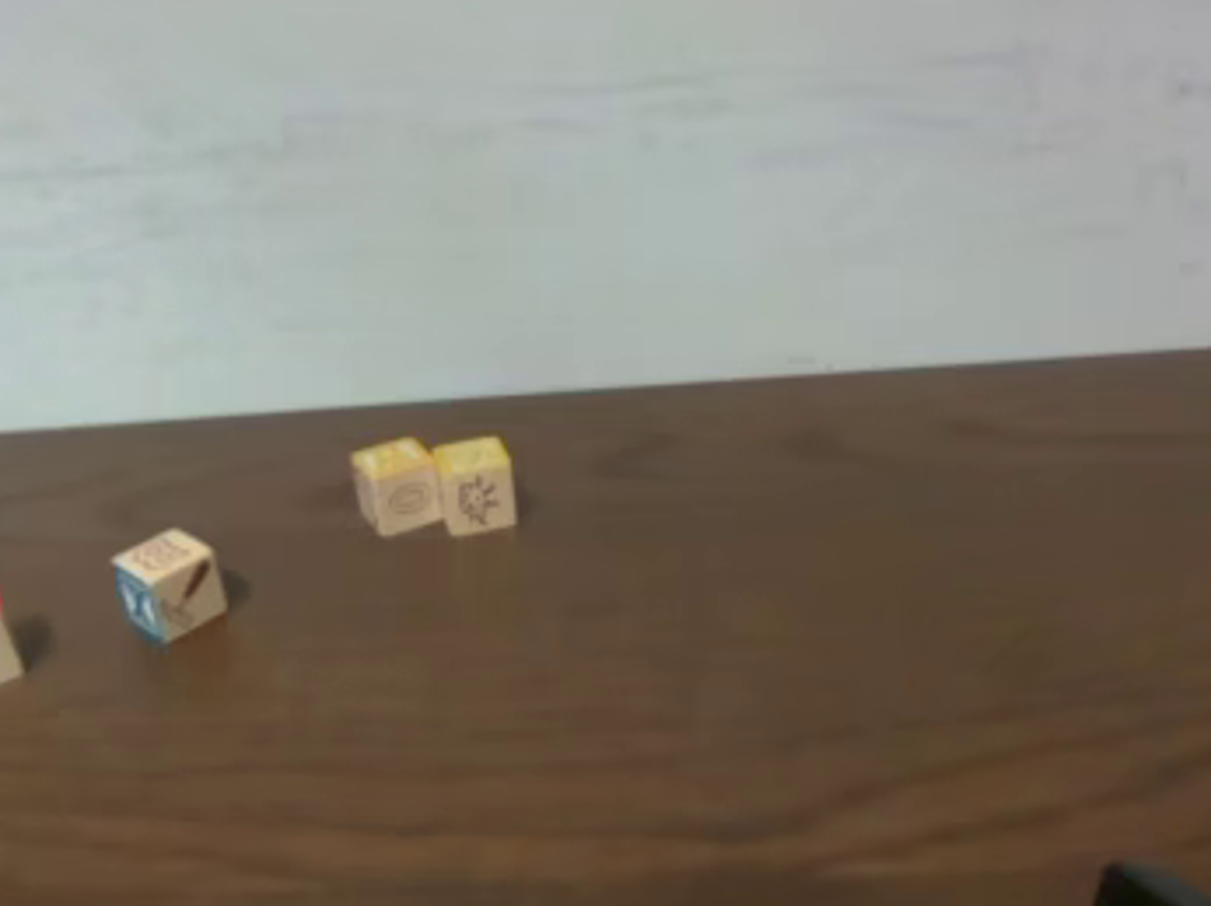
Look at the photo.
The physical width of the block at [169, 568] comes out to 0.04 m.
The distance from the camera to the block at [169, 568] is 0.43 m.
